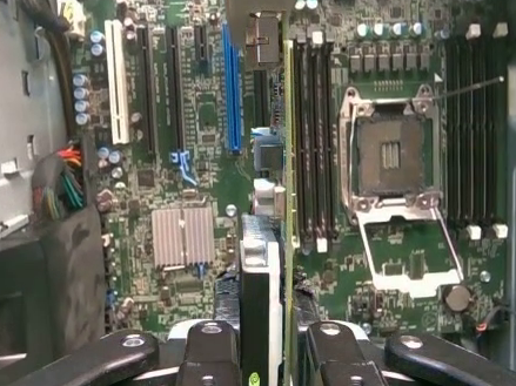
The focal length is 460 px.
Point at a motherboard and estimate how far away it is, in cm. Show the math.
Position in the image: (394, 38)
Edges: (96, 145), (503, 127)
Apparent size = sqrt((503 - 96)**2 + (145 - 127)**2) = 407 px
Physical size ~ 30.4 cm
Distance from the camera = focal length * physical size / apparent size = 460 * 30.4 / 407 = 34.4 cm
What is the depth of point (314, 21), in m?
0.337
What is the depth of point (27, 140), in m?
0.275
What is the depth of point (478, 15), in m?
0.340
